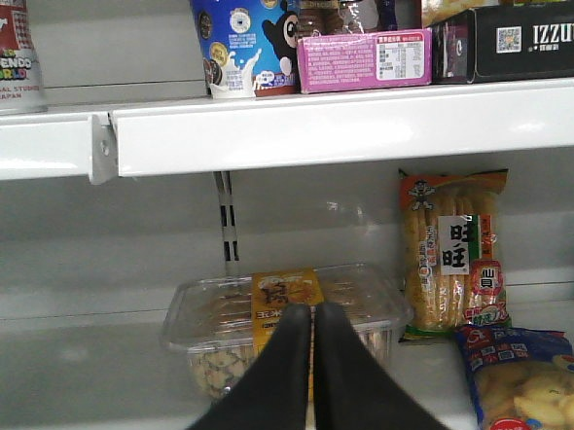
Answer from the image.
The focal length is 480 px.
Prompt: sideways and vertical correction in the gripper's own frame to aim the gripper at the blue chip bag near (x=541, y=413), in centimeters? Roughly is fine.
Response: 19 cm to the right and 22 cm down.

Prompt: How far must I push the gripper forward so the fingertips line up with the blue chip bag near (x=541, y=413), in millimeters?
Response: 208 mm.

